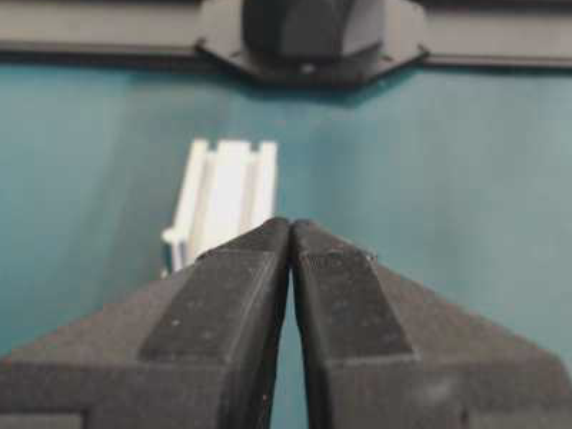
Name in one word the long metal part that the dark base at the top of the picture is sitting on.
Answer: Rail
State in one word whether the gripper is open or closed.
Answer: Closed
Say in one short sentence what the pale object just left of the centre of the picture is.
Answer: It is a short piece of silver-white grooved metal profile.
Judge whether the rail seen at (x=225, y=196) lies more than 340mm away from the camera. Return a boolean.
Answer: True
